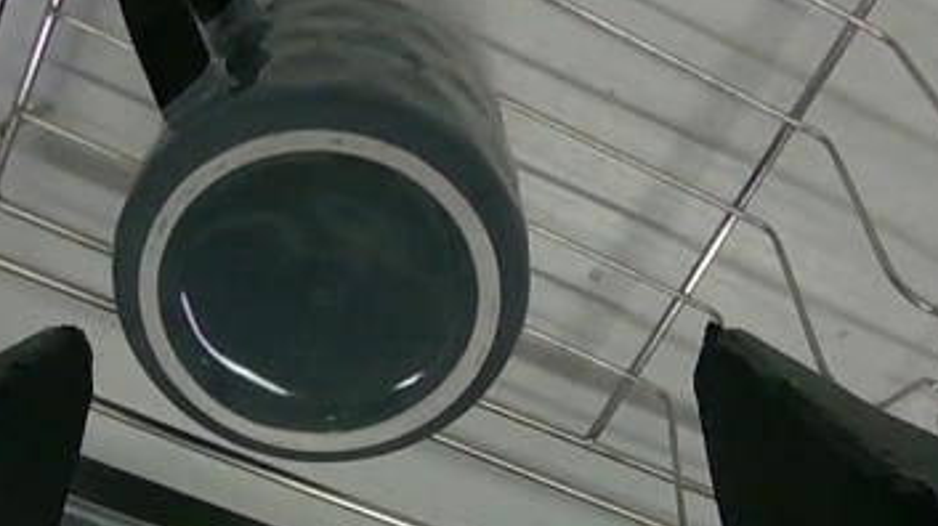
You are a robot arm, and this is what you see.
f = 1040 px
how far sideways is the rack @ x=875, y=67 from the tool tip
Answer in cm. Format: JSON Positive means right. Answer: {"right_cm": 13.9}
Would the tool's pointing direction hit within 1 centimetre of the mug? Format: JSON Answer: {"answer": false}
